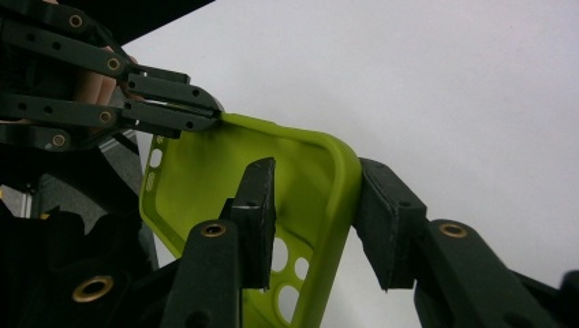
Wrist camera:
whether the point at (131,44) is farther from the viewer than the point at (469,245)
True or false?
true
Is the point at (396,108) nearer to the camera than the point at (194,79), or the other way round?
the point at (396,108)
please estimate depth for the point at (246,28)
Don't use digits.
forty-two centimetres
Guess how far the point at (458,58) is from the lens. Don't use digits.
thirty centimetres
